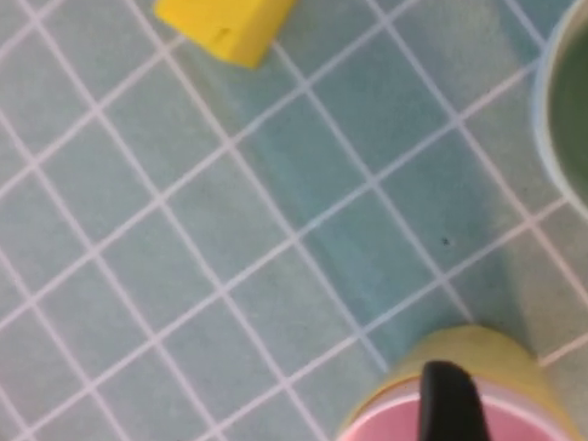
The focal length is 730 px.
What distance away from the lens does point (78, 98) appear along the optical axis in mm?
320

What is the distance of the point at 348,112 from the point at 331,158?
0.020 meters

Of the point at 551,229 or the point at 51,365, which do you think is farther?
the point at 51,365

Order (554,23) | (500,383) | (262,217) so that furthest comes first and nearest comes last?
1. (262,217)
2. (554,23)
3. (500,383)

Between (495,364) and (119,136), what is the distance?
0.597 feet

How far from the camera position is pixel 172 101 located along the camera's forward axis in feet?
1.014

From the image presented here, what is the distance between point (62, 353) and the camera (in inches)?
13.31

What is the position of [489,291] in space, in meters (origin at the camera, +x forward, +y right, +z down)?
(0.290, 0.077, 0.028)

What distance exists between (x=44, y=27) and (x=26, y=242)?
9.6 centimetres

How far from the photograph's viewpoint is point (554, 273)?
0.937 feet

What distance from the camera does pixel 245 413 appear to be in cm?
32.1

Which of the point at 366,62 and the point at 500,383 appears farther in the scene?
the point at 366,62

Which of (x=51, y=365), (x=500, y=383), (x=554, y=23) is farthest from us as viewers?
(x=51, y=365)

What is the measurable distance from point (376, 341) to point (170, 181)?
0.110 meters

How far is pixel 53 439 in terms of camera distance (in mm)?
345

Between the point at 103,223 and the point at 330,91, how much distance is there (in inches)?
4.57

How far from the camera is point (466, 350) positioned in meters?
0.244

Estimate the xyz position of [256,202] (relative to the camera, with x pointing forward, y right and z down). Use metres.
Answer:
(0.306, -0.016, -0.007)

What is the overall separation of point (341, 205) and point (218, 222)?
5.3cm

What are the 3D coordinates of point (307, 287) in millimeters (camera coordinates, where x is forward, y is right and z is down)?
(305, 6, 28)

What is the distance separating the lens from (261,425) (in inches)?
12.59

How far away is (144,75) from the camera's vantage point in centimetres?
31.2
